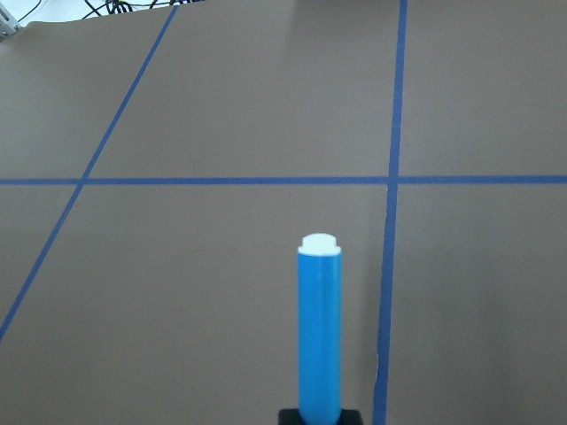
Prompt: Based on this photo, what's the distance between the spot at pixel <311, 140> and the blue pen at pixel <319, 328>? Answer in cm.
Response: The distance is about 37.4 cm.

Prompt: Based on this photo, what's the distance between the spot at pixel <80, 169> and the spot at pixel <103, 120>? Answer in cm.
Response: The distance is about 9.3 cm.

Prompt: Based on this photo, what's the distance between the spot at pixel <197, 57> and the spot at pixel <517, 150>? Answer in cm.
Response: The distance is about 47.4 cm.

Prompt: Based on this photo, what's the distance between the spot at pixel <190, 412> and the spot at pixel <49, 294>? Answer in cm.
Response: The distance is about 22.6 cm.

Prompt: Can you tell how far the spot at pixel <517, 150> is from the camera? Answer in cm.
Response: About 41.5 cm from the camera.

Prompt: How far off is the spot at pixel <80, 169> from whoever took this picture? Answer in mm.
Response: It's about 562 mm away.

